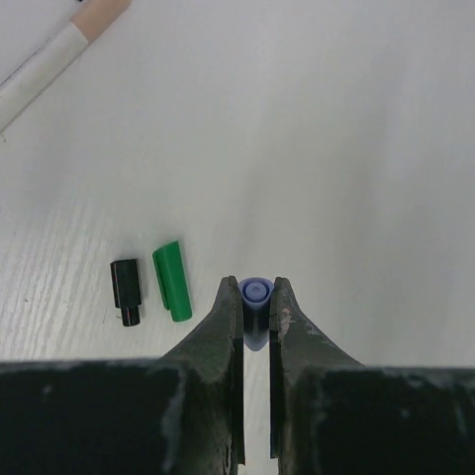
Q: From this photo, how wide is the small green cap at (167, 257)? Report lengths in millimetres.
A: It measures about 14 millimetres.
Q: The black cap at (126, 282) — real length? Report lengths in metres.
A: Looks like 0.034 metres.
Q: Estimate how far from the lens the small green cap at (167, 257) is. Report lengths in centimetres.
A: 19.7 centimetres or so.
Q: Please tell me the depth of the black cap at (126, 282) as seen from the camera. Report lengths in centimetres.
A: Depth: 19.2 centimetres.
